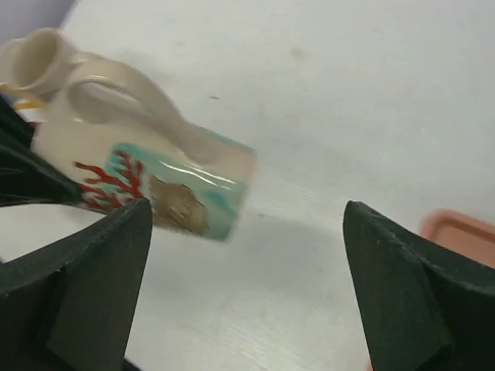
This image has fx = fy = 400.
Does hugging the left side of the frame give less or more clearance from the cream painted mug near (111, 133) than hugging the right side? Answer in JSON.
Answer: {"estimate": "less"}
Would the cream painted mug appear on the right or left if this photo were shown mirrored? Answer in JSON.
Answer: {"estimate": "right"}
